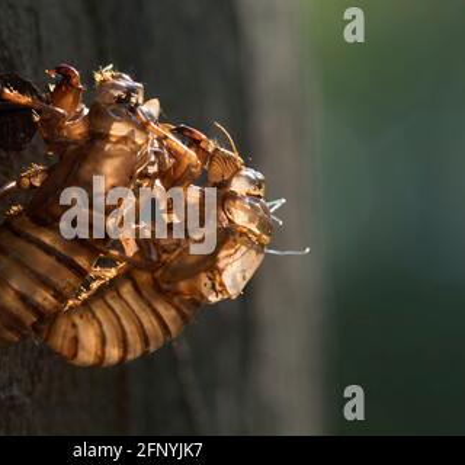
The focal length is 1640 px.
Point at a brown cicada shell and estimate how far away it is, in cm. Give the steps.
Pixel: (73, 269)
Endpoints: (6, 345), (172, 127)
Apparent span = sqrt((172 - 6)^2 + (345 - 127)^2) = 274 px
True span: about 2.5 cm
Distance from the camera = focal length * true span / apparent span = 1640 * 2.5 / 274 = 15.0 cm
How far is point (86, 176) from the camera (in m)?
0.148
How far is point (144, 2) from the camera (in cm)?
19.0
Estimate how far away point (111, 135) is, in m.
0.150
